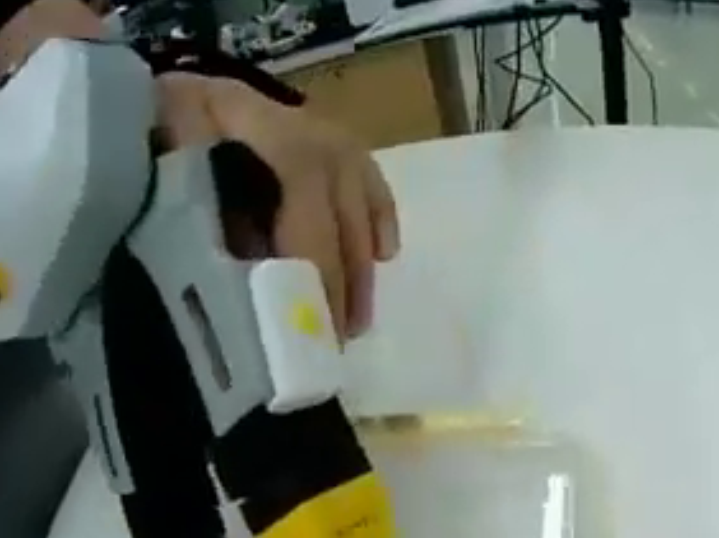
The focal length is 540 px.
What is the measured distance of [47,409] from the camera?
35.2 centimetres

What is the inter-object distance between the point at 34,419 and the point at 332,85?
1764 mm

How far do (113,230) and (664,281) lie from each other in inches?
12.13

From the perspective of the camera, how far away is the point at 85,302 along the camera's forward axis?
0.16 m

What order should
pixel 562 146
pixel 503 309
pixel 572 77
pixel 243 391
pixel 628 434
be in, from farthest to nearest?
pixel 572 77, pixel 562 146, pixel 503 309, pixel 628 434, pixel 243 391

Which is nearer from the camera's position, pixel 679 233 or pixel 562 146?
pixel 679 233

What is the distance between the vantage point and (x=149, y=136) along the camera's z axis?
0.13 m

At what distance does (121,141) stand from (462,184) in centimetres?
40.3

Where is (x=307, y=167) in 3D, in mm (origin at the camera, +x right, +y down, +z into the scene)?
(-15, -29, 150)

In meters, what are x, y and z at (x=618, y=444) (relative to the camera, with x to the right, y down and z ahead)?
(0.119, 0.077, 0.216)

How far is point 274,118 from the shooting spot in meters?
0.16

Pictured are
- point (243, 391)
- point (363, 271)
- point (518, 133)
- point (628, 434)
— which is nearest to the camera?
point (243, 391)

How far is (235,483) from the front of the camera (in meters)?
0.11

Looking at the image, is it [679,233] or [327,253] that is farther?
[679,233]

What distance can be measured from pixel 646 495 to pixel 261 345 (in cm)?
18.0

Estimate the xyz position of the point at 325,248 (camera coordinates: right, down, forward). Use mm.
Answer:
(-9, -6, 145)

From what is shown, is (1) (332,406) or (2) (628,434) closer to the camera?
(1) (332,406)

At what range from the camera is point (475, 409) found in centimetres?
26.2

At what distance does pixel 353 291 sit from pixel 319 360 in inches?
1.86

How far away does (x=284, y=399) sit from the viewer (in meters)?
0.11

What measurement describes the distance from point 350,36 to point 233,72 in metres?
1.86

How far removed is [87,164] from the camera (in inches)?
4.30

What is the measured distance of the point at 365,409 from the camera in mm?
287
